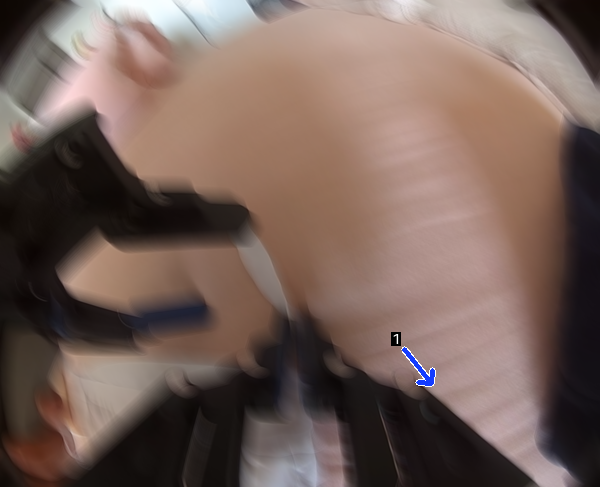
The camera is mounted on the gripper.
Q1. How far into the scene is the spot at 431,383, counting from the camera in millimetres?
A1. The range from the camera to the spot at 431,383 is 105 mm.

